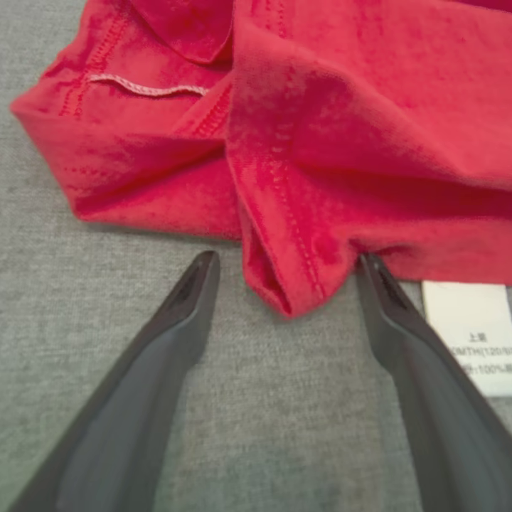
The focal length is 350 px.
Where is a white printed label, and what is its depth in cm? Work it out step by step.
Location: (468, 311)
Endpoints: (460, 283), (490, 396)
Size in the image = √((490 − 460)² + (396 − 283)²) = 117 px
True size ≈ 3.2 cm
Depth = focal length × true size / size in the image = 350 × 3.2 / 117 = 9.6 cm
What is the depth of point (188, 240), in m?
0.100
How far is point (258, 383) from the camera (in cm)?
8.3
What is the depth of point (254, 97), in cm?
8.3
